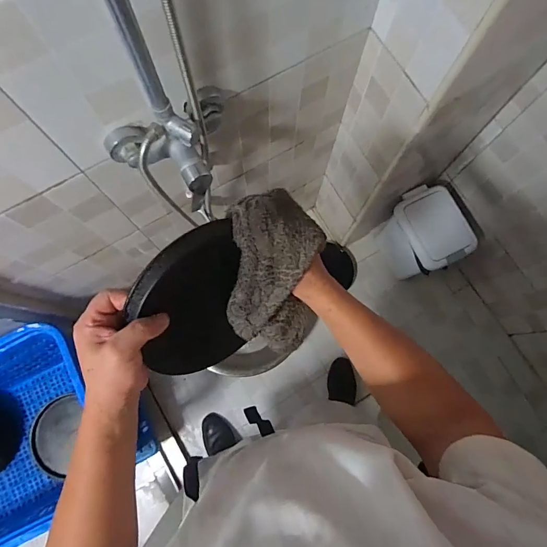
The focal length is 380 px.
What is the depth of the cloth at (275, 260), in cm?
48.7
